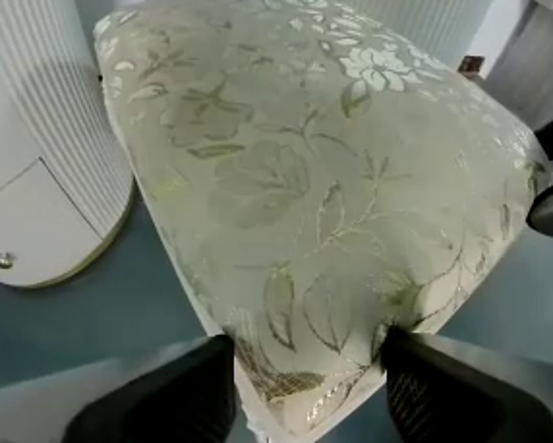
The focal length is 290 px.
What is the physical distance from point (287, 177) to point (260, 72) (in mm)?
60

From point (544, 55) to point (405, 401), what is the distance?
1.440 m

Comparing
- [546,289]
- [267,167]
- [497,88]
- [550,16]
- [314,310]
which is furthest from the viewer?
[497,88]

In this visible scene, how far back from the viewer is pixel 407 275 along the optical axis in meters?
0.095

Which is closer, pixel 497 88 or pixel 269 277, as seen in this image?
pixel 269 277

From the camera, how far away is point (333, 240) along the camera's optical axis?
0.099 meters

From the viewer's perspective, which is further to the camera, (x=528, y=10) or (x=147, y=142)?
(x=528, y=10)

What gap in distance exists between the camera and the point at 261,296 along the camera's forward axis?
0.293 feet

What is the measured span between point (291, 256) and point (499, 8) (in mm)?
1393

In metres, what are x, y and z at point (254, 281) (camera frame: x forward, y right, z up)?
(0.092, -0.007, -0.019)

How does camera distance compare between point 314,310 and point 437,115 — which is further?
point 437,115

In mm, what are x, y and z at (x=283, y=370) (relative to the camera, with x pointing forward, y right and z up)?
(81, 1, -43)

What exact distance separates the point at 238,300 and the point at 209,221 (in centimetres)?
2.9

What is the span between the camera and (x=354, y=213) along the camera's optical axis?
0.103m

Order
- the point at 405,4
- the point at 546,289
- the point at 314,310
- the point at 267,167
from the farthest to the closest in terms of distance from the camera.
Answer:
the point at 546,289
the point at 405,4
the point at 267,167
the point at 314,310

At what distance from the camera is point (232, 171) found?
0.108 metres

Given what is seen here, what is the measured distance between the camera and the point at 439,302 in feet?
0.312

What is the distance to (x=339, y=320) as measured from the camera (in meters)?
0.087

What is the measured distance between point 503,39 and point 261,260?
1522 mm

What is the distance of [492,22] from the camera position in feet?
2.742

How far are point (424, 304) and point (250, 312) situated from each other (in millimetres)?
60

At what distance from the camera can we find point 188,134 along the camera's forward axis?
113 mm

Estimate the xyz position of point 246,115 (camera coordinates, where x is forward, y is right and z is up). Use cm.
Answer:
(11.8, -1.3, 4.5)
